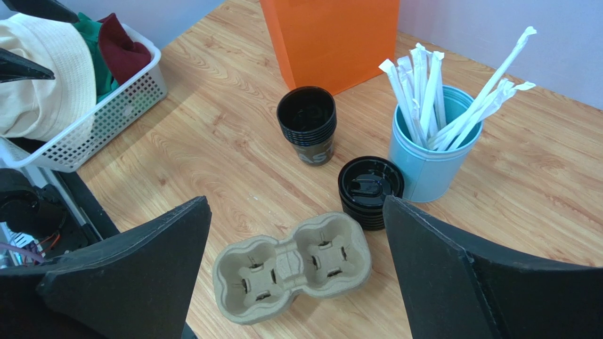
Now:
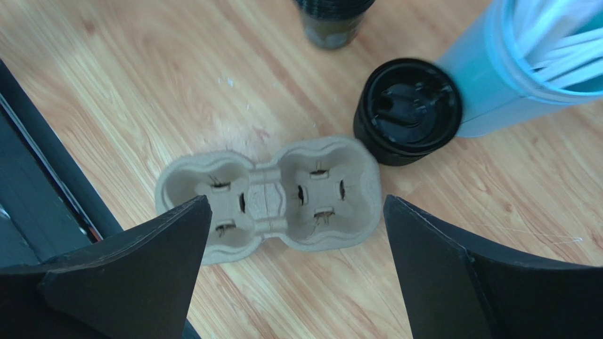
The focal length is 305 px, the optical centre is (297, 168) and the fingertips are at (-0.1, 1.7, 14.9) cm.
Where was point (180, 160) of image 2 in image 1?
[228, 247]
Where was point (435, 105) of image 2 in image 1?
[386, 179]
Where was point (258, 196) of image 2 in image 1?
[283, 261]
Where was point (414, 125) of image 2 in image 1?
[378, 194]
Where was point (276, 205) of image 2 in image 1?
[296, 265]
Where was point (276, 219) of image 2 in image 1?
[298, 276]
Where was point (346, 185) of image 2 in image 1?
[345, 248]
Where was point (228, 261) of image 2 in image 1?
[267, 314]
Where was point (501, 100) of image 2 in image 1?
[422, 168]
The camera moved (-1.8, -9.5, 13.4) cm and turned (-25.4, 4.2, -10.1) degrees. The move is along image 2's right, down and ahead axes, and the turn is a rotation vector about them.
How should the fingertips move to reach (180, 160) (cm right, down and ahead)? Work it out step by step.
Match in image 1: (228, 247)
Lens distortion: small
With the camera's turn undone = (228, 247) rotated by (25.4, -4.2, 10.1) degrees = (203, 95)
Shift in y = 95 - 160 = -65 px
Pixels from centre = 95 - 168 = -73 px
Depth = (focal length · move down - pixels from centre · move ahead) / shift = (305 · (-9.5) - (-73) · 13.4) / (-65) = (-2897.5 - (-978.2)) / (-65) = -1919.3 / (-65) = 29.5 cm
Right of the camera = (x - centre x) · depth / focal length = (180 - 297) · 29.5 / 305 = -11.3 cm
Down from the camera = (y - centre y) · depth / focal length = (160 - 168) · 29.5 / 305 = -0.8 cm
Offset = (right, down, depth) - fingertips = (-11.3, -0.8, 29.5) - (-0.1, 1.7, 14.9) = (-11.2, -2.5, 14.6) cm
If I closed now, would that point be between the fingertips? no
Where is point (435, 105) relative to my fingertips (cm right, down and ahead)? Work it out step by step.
Match in image 1: (386, 179)
Lens distortion: small
With the camera's turn undone = (386, 179) rotated by (25.4, -4.2, 10.1) degrees = (377, 54)
Shift in x = 377 - 435 = -58 px
Pixels from centre = 377 - 297 = 80 px
Depth = (focal length · move right - pixels from centre · move ahead) / shift = (305 · (-1.8) - 80 · 13.4) / (-58) = (-549 - 1072) / (-58) = -1621 / (-58) = 27.9 cm
Right of the camera = (x - centre x) · depth / focal length = (435 - 297) · 27.9 / 305 = 12.6 cm
Down from the camera = (y - centre y) · depth / focal length = (105 - 168) · 27.9 / 305 = -5.8 cm
Offset = (right, down, depth) - fingertips = (12.6, -5.8, 27.9) - (-0.1, 1.7, 14.9) = (12.7, -7.5, 13.0) cm
If I closed now, would that point be between the fingertips? no
